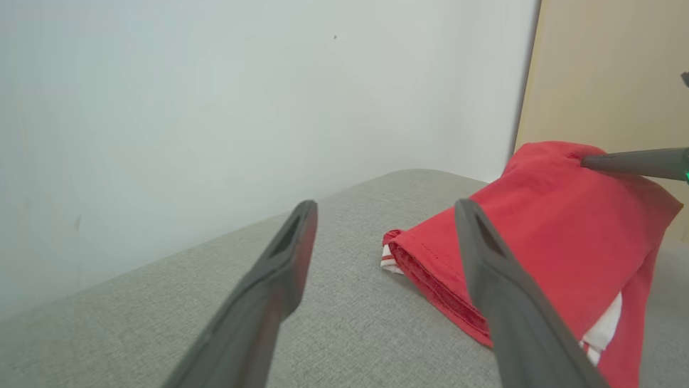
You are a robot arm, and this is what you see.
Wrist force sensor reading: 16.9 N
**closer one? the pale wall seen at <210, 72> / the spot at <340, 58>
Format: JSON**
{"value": "pale wall seen at <210, 72>"}

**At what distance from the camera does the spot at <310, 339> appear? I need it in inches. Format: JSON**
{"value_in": 8.5}

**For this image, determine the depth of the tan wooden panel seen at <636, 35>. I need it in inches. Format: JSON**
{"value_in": 32.1}

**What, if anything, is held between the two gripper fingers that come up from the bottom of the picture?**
The two fingers are apart and nothing is visibly held between them.

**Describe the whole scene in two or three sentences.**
A red piece of fabric with some white parts lies partly on a grey surface, with its upper part raised by a dark tool coming in from the right. Two dark gripper fingers reach in from the bottom of the view. Behind the surface are a pale wall and, on the right, a beige panel.

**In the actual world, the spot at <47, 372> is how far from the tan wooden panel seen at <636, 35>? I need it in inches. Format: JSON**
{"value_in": 48.3}

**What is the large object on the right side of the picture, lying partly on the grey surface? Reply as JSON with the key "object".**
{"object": "red cloth with white parts"}

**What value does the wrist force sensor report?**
The wrist force sensor reports 16.9 N.

